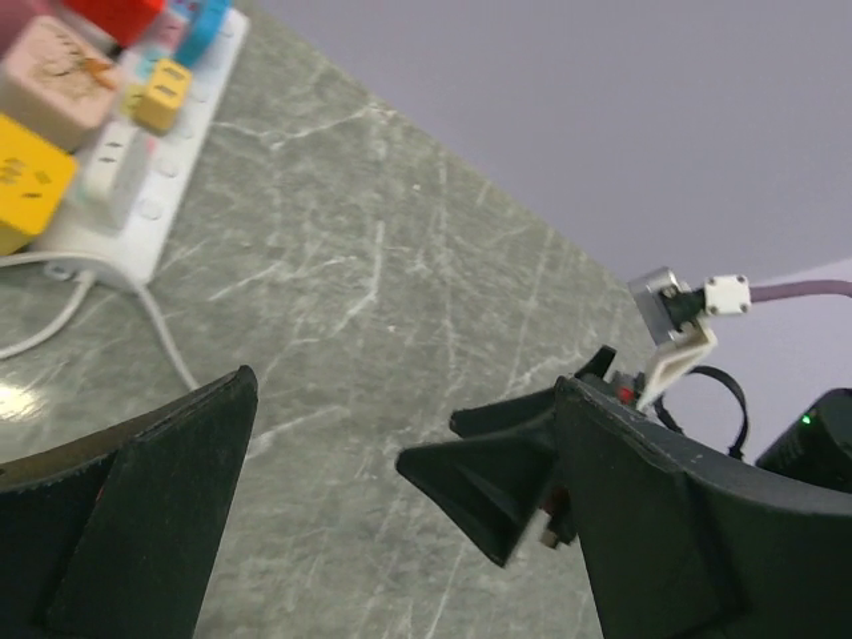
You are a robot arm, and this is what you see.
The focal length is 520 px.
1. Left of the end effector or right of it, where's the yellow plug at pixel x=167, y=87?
left
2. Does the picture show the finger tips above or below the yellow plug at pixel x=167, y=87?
below
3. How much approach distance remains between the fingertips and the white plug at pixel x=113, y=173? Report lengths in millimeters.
208 mm
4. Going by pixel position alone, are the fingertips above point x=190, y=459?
yes
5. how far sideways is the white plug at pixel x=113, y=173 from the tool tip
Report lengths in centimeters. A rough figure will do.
left 20 cm
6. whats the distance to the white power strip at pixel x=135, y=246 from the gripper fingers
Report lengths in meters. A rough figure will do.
0.33 m
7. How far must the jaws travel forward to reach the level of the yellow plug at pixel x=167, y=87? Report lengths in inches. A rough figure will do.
12 in
